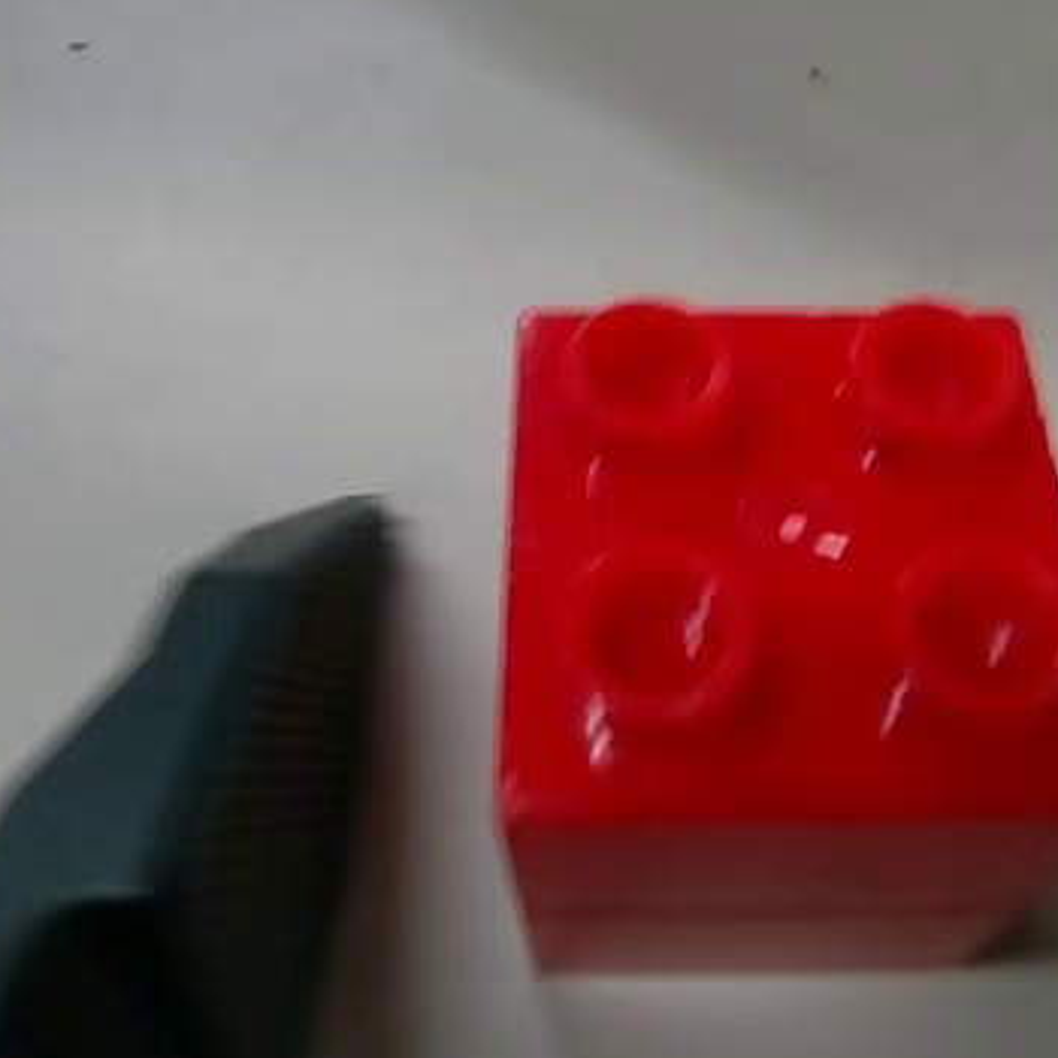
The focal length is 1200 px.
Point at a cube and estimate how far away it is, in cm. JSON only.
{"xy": [802, 597], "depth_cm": 6.7}
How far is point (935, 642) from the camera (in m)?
0.064
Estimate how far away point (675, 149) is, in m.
0.128
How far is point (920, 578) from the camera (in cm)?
6.5
